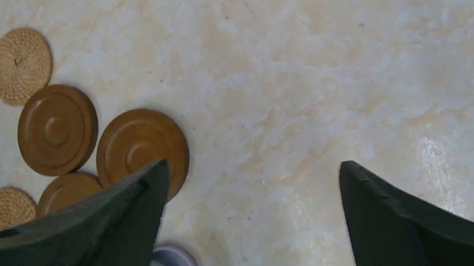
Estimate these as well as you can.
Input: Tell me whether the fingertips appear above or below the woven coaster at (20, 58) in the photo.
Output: The fingertips appear below the woven coaster at (20, 58) in the photo.
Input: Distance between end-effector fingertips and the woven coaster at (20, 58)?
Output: About 42.5 cm straight-line.
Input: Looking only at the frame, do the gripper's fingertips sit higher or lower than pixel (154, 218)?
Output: In the frame, the gripper's fingertips appear higher than pixel (154, 218).
